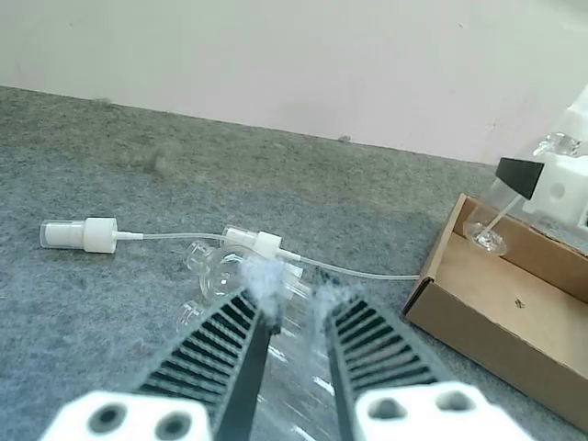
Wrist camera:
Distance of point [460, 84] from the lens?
49.0 cm
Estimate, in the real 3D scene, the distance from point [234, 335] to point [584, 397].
25.5 cm
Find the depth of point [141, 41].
39.4 cm
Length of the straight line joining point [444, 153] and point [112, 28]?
41.2 cm
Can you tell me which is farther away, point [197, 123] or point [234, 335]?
point [197, 123]
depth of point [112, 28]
38.3 cm
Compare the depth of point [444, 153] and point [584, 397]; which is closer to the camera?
point [584, 397]
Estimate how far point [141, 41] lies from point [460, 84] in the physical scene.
35.4 cm
